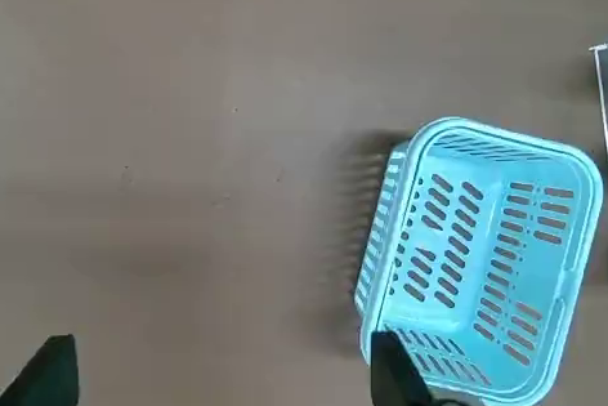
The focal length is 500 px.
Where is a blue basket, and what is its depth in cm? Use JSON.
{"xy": [475, 259], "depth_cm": 64.2}
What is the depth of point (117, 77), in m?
0.62
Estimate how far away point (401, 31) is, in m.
0.64
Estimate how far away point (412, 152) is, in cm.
49.2
